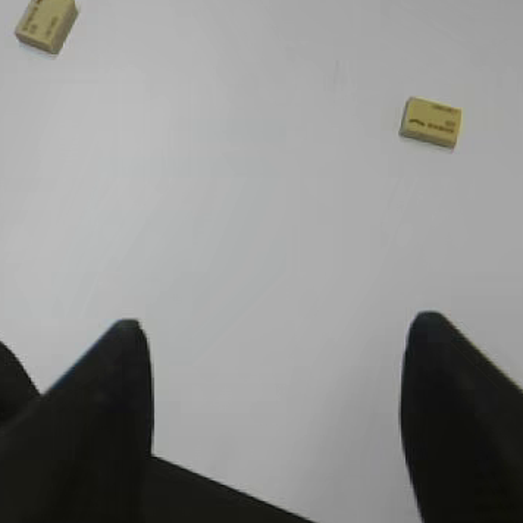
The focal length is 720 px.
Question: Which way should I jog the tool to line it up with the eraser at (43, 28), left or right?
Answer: Left

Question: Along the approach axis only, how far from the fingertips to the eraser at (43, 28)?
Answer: About 31.1 centimeters

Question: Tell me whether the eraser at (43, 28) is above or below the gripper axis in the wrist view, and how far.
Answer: Up 0.5 centimeters

